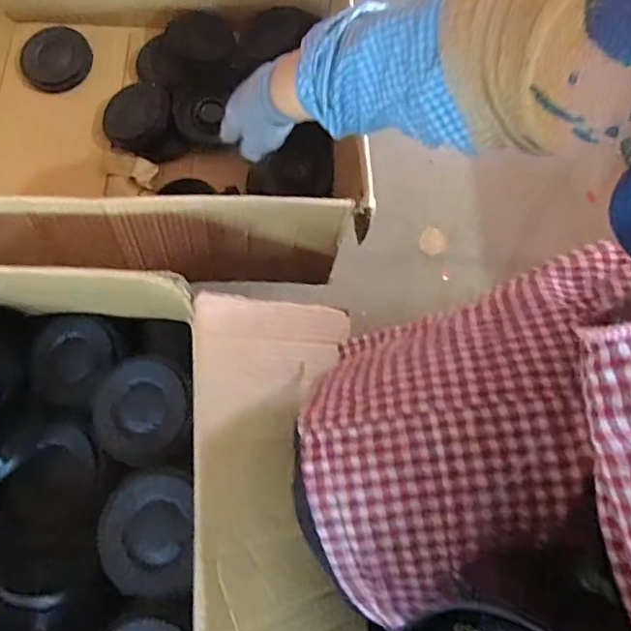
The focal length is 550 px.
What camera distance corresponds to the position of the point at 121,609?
0.573 meters

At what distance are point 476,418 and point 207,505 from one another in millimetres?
235

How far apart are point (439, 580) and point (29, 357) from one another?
1.734 feet

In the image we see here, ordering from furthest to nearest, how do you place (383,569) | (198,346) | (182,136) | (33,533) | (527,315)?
1. (182,136)
2. (33,533)
3. (198,346)
4. (527,315)
5. (383,569)

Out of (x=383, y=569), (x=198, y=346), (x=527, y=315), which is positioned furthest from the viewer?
(x=198, y=346)

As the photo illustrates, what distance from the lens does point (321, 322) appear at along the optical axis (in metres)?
0.615

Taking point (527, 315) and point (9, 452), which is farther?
point (9, 452)

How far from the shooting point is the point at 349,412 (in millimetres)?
403

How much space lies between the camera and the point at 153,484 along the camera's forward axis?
2.062ft

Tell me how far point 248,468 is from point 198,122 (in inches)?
22.25

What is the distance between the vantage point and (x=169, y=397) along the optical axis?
0.663 metres

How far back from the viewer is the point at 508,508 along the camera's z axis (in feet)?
1.210

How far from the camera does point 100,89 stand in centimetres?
87.6

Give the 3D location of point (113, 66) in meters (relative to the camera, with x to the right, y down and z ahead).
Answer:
(-0.362, -0.446, 0.886)

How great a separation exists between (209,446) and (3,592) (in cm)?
25.8

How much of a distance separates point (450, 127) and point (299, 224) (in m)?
0.262

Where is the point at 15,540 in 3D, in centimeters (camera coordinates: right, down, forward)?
(-31.4, 22.8, 58.2)

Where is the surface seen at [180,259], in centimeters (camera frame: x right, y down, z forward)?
(-16.9, -7.1, 65.7)

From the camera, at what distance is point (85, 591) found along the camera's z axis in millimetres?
569

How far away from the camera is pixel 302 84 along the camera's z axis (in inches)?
17.17

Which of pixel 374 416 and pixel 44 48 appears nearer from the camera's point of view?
pixel 374 416

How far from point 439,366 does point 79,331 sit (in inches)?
19.43

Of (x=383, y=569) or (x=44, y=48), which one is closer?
(x=383, y=569)
